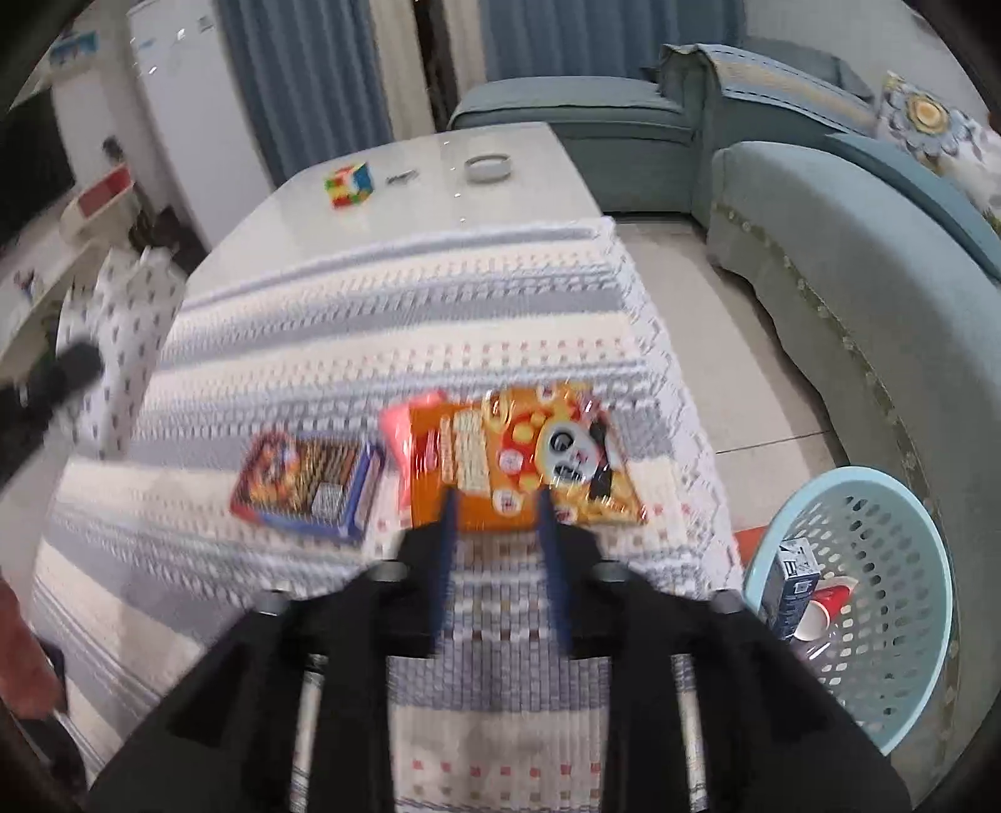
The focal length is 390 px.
Whats the length of the orange snack bag at x=498, y=447
1) 0.098 m
2) 0.211 m
1)
